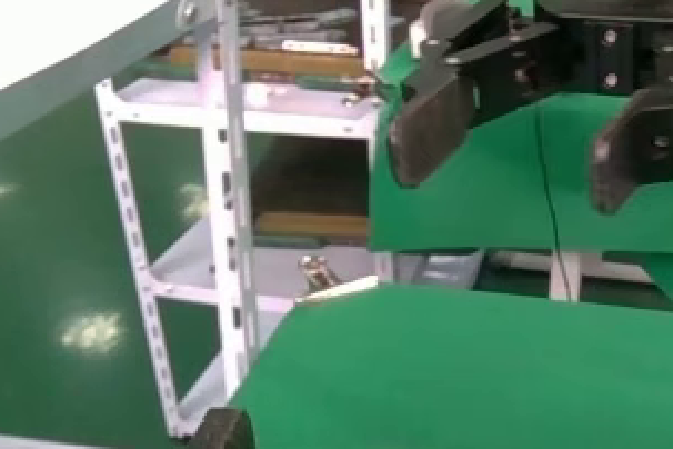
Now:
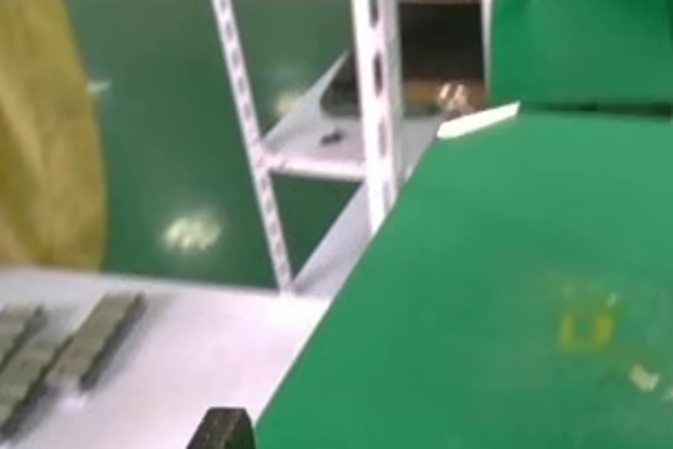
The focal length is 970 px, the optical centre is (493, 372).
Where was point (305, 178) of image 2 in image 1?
[195, 304]
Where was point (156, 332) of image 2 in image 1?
out of view
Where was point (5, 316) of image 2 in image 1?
out of view
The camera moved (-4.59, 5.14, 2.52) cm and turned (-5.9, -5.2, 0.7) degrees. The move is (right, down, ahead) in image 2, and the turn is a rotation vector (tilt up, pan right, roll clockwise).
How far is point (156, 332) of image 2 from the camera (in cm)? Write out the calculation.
Match in image 1: out of view, so can't triangulate
Estimated depth ≈ 77.8 cm
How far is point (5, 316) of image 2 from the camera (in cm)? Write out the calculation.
Match in image 1: out of view, so can't triangulate
Estimated depth ≈ 78.1 cm
